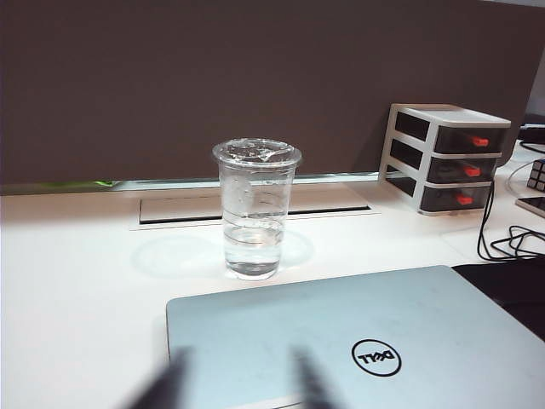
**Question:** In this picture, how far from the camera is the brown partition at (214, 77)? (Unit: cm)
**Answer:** It's about 61.6 centimetres away.

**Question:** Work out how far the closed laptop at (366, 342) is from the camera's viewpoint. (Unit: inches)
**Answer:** Maybe 13.1 inches.

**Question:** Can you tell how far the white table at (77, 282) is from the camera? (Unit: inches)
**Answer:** 16.4 inches or so.

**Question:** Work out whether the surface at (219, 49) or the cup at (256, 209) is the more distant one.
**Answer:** I think the surface at (219, 49).

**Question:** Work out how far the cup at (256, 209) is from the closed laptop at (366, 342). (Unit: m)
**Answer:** I'd say 0.165 metres.

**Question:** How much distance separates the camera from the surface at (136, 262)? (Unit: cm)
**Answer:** Maybe 46.2 centimetres.

